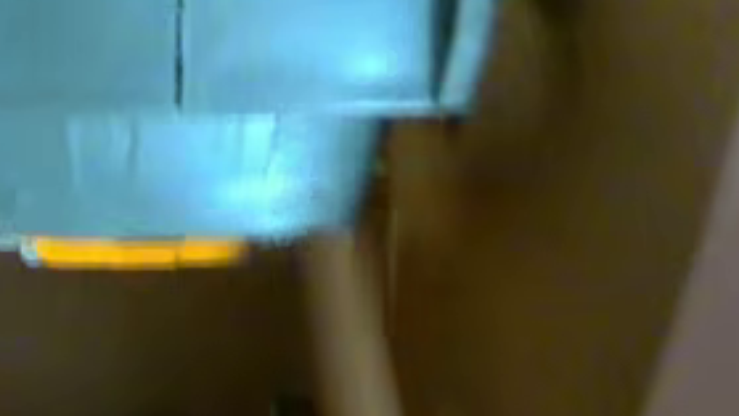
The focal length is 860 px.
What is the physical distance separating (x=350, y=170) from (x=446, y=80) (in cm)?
1.4

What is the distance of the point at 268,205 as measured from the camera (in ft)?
0.251

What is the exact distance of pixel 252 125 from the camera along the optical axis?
7.2 centimetres

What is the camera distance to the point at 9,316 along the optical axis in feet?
0.477

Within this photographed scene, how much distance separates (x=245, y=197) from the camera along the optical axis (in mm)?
76

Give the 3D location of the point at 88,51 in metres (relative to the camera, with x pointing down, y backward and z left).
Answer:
(-0.011, -0.058, 0.020)

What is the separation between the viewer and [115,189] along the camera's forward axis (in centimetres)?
7.2

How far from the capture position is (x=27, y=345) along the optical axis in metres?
0.149

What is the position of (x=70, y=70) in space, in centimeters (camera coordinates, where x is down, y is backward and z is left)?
(-1.0, -5.9, 2.1)

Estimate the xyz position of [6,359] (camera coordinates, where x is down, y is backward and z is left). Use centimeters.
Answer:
(2.8, -14.8, 6.5)

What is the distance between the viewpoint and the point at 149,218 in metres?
0.074

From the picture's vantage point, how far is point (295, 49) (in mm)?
62

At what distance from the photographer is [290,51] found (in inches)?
2.44
